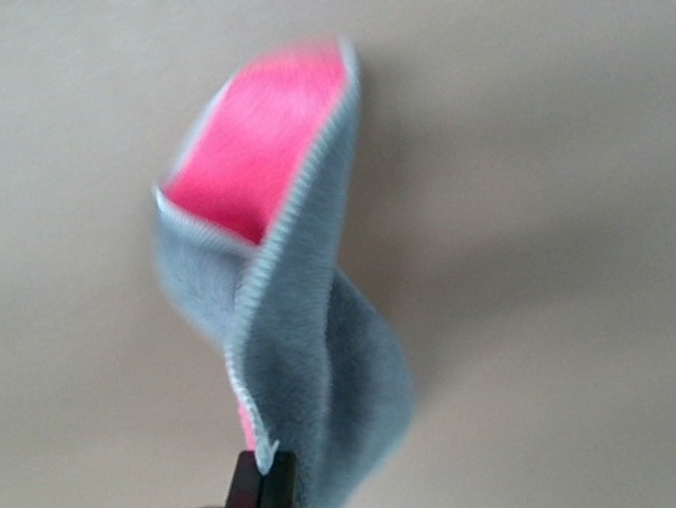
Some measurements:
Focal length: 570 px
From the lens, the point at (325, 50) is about 29 cm away.
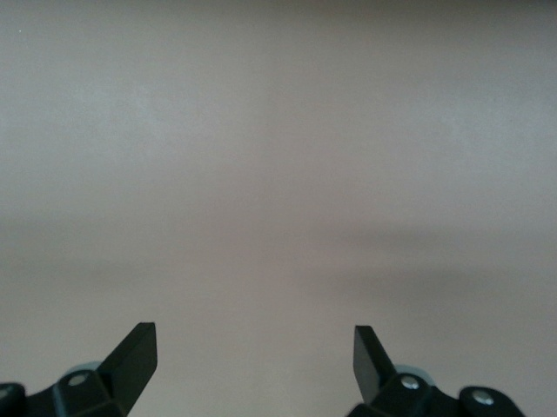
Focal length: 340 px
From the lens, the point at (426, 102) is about 52 cm away.
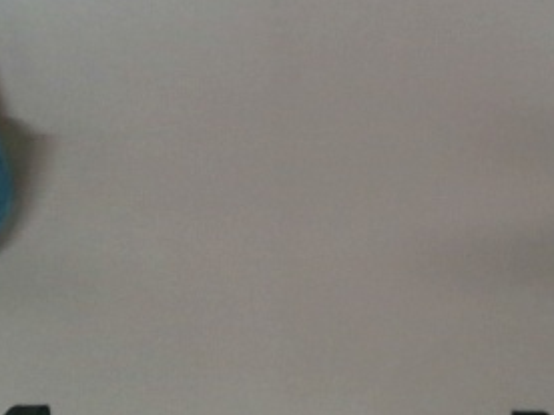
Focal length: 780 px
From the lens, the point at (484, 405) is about 59 cm away.
